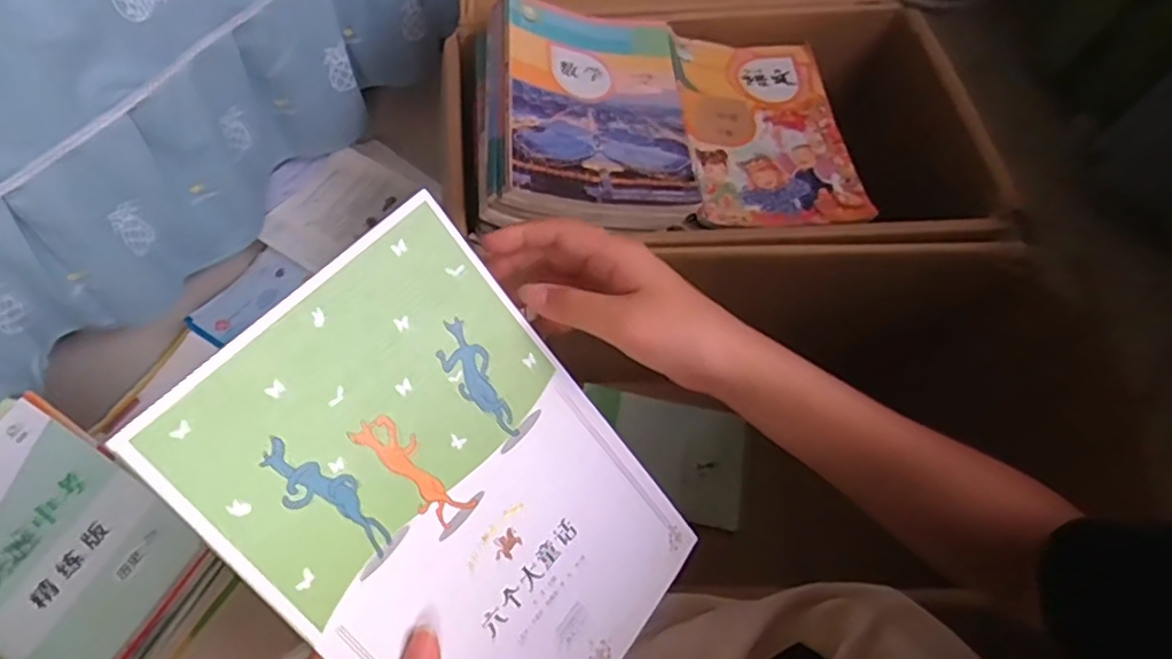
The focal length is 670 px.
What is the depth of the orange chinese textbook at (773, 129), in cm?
72.1
